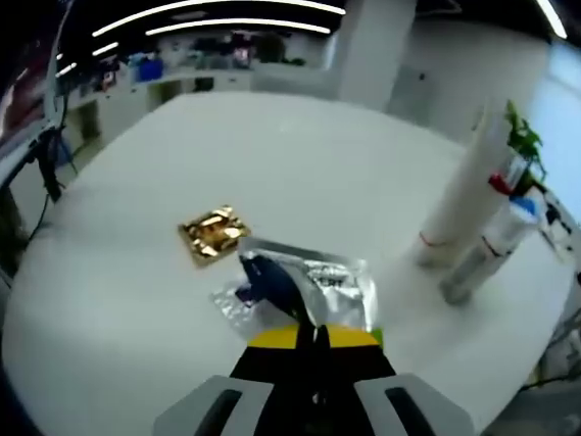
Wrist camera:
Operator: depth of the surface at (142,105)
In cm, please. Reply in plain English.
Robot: Relative to the camera, the surface at (142,105) sits at a depth of 171 cm.
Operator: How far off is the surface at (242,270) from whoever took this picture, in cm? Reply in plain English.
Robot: The camera sees the surface at (242,270) at a depth of 18 cm.
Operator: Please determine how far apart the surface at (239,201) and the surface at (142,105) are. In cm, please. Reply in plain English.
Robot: In the real scene, the surface at (239,201) and the surface at (142,105) are separated by 246 cm, point to point.
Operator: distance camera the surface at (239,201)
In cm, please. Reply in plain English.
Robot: Looking through the camera, the surface at (239,201) is about 25 cm away.
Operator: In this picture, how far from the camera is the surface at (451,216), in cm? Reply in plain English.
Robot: The depth at the surface at (451,216) is 17 cm.
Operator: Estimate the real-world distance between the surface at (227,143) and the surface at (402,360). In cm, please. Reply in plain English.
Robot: The segment joining the surface at (227,143) and the surface at (402,360) has a length of 42 cm.
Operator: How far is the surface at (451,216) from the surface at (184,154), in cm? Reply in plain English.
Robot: As the crow flies, the surface at (451,216) to the surface at (184,154) is 39 cm.
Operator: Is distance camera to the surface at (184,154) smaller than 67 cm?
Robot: Yes
